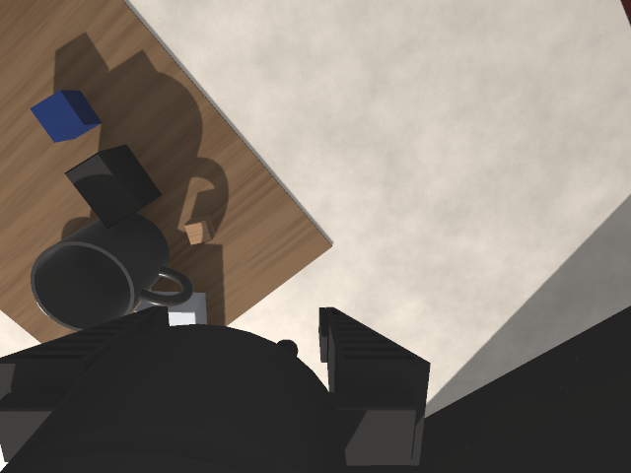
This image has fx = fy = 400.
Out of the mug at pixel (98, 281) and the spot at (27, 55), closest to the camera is the spot at (27, 55).
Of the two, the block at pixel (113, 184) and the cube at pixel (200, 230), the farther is the cube.
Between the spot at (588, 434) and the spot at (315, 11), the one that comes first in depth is the spot at (315, 11).
